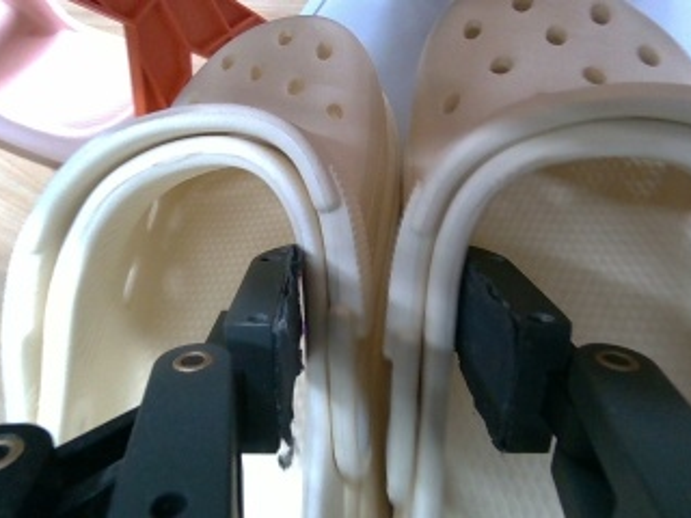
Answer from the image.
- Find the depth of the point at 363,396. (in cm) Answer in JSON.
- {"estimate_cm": 10.0}
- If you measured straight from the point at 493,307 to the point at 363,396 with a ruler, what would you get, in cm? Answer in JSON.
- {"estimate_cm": 3.6}
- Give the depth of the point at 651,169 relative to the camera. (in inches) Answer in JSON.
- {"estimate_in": 4.4}
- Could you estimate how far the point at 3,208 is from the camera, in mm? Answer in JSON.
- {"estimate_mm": 278}
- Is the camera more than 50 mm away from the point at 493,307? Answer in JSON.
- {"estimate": true}
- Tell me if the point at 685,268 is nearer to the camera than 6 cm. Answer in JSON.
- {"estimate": false}
